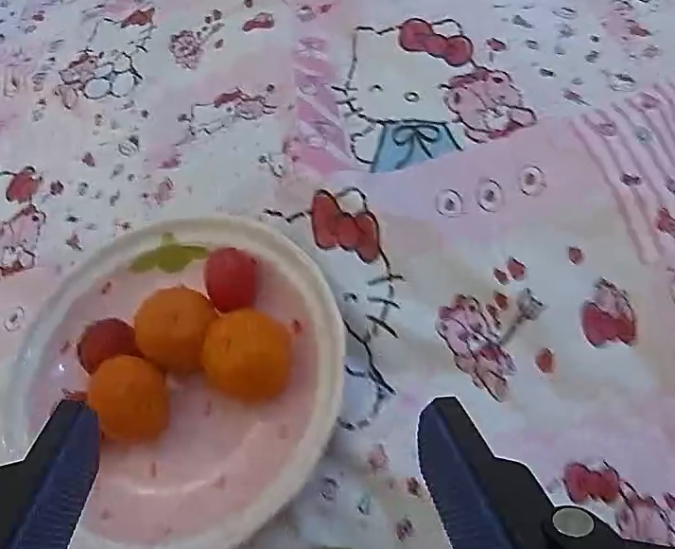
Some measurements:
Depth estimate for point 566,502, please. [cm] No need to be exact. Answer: It's about 20 centimeters away.
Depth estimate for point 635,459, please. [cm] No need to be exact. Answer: It's about 21 centimeters away.
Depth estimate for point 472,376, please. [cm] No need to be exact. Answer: It's about 26 centimeters away.
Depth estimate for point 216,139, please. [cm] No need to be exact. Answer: It's about 37 centimeters away.
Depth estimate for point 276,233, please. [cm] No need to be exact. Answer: It's about 31 centimeters away.
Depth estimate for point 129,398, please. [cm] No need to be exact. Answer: It's about 27 centimeters away.
